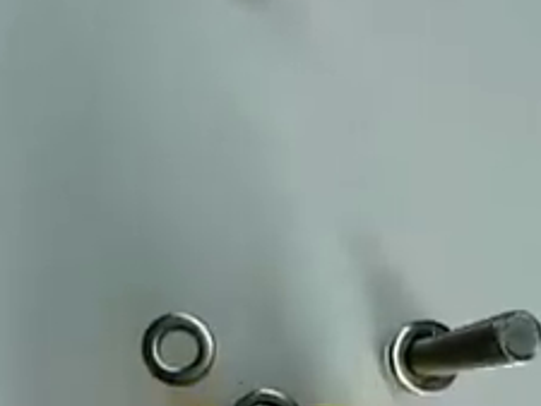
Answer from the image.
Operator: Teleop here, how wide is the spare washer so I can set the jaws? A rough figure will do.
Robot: About 0.02 m.
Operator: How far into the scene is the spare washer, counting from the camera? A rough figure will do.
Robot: About 0.13 m.
